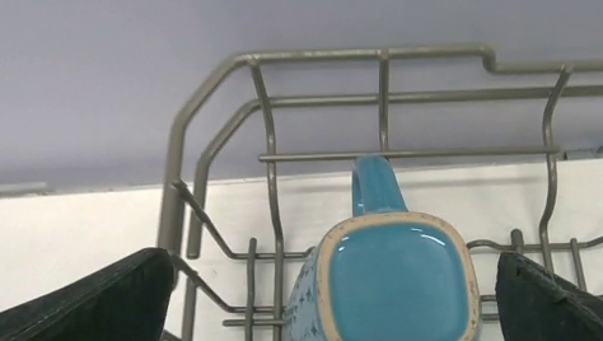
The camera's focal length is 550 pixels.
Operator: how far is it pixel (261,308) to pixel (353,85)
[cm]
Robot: about 12 centimeters
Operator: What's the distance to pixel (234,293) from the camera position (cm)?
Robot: about 29 centimeters
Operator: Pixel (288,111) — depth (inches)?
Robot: about 11 inches
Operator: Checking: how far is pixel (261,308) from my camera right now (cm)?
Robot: about 29 centimeters
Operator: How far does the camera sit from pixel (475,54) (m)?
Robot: about 0.24 meters
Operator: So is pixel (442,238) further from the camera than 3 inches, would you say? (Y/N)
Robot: Y
